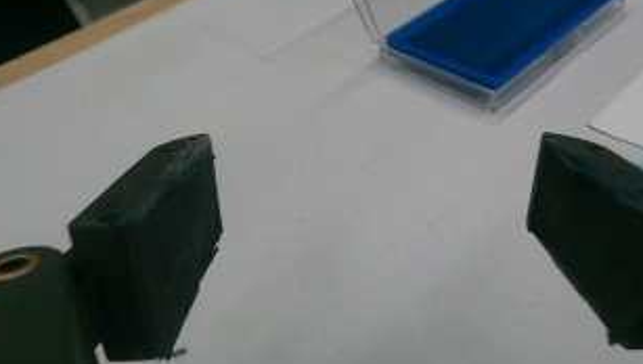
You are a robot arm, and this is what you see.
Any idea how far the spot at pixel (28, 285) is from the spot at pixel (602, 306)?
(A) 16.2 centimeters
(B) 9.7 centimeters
B
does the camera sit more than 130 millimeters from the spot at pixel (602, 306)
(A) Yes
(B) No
B
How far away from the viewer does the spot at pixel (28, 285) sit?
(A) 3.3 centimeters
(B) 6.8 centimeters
B
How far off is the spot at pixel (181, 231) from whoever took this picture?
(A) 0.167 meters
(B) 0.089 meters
B
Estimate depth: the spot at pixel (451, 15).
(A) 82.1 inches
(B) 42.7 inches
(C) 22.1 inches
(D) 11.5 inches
D
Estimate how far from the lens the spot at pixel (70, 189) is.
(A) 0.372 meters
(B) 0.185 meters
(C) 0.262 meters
C
